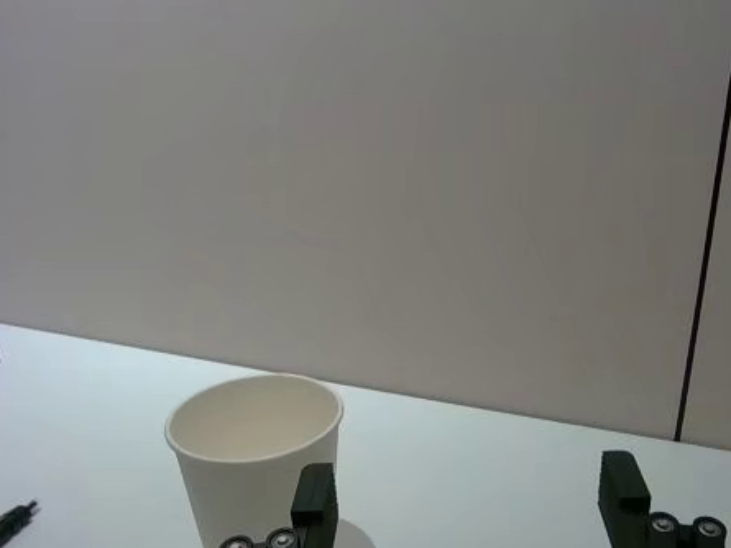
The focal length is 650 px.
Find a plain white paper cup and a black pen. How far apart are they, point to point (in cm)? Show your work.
Plain white paper cup: at (243, 438), depth ≈ 37.1 cm
Black pen: at (13, 520), depth ≈ 41.1 cm
Difference across the image ≈ 17.4 cm
Depth difference = 41.1 − 37.1 = 4.0 cm
Straight-line distance = √(difference across the image² + depth difference²) = √(17.4² + 4.0²) = 17.9 cm
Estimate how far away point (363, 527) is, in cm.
41.7
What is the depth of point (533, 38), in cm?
44.3
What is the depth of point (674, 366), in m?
0.497
